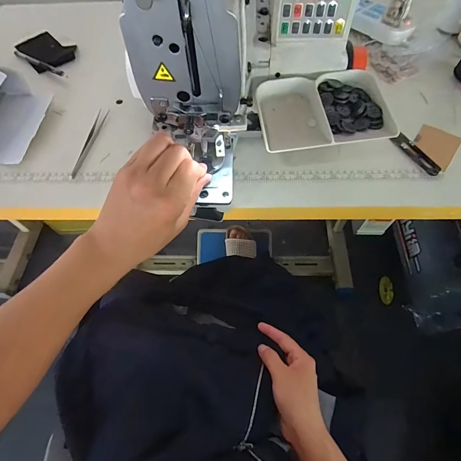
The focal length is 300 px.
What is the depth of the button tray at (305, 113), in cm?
39.2
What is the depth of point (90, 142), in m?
0.48
